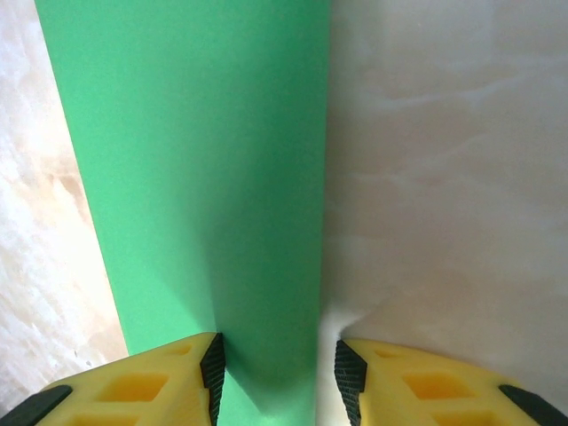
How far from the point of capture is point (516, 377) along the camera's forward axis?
2.68 inches

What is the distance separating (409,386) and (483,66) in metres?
0.060

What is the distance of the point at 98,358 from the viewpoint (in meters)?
0.160

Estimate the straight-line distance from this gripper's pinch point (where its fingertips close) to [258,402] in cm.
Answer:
2.7

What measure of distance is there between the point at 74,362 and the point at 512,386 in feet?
0.632

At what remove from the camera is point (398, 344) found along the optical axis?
7.9 centimetres

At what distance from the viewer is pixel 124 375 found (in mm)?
70

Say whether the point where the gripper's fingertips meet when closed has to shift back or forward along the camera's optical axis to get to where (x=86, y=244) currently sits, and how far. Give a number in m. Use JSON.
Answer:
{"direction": "forward", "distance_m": 0.032}

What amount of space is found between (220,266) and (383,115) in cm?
5.5

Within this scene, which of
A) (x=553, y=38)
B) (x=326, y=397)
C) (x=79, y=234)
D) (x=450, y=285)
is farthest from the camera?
(x=79, y=234)

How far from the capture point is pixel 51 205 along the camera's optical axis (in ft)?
0.415

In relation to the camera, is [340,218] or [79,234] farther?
[79,234]

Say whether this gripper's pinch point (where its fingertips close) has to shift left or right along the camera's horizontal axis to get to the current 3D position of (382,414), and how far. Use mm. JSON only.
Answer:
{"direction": "right", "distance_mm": 18}

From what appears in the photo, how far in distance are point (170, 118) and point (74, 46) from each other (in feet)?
0.117

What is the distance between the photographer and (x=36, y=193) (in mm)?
128

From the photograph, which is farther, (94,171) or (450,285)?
(94,171)

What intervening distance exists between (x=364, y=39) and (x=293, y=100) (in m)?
0.016

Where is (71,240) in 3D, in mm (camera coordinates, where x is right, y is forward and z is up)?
(-79, 129, -9)

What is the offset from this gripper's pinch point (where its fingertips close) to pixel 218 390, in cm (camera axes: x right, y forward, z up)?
(-1.8, 0.1, -1.2)

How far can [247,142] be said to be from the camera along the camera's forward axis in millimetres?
73

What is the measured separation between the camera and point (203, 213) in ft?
0.286

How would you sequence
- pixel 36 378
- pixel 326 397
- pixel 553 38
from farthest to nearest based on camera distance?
pixel 36 378
pixel 326 397
pixel 553 38

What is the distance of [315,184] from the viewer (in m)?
0.071

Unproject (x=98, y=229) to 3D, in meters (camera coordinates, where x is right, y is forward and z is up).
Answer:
(-0.063, 0.117, -0.004)

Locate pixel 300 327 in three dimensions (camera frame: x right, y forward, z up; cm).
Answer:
(0.4, 8.8, -2.8)

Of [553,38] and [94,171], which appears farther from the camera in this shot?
[94,171]
